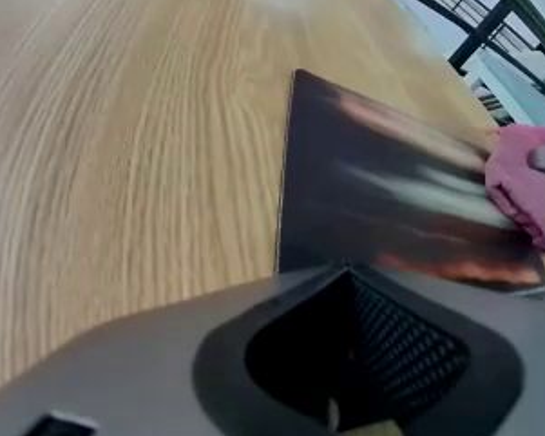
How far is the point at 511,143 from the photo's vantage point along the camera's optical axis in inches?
8.32

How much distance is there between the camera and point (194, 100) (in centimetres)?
13.6

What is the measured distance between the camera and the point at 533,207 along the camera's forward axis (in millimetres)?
180

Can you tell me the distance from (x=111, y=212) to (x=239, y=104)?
0.285ft

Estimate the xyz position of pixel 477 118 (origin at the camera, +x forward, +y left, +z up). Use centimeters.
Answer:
(27.6, -26.6, 11.7)

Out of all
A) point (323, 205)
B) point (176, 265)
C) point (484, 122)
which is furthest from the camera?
point (484, 122)

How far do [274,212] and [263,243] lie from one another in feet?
0.050

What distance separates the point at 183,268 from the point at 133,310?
0.072 ft

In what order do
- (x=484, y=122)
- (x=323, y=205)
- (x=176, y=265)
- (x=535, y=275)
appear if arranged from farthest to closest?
(x=484, y=122) > (x=535, y=275) > (x=323, y=205) > (x=176, y=265)

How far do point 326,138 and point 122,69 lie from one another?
0.396 ft

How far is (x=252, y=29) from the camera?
7.27 inches

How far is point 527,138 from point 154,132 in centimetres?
32.8

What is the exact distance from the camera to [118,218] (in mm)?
102

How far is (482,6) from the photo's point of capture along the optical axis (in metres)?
3.234

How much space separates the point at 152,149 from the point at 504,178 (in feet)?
0.892

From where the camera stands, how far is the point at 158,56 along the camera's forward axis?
139 millimetres

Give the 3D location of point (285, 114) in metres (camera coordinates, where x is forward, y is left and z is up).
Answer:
(0.155, -0.006, 0.060)

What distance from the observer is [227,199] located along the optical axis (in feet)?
0.393

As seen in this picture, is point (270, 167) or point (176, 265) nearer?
point (176, 265)

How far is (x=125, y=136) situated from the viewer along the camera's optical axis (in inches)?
4.51

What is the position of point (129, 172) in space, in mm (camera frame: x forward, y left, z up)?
(110, 58, 15)

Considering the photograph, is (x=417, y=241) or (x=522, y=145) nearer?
(x=417, y=241)

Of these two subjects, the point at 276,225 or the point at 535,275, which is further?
the point at 535,275
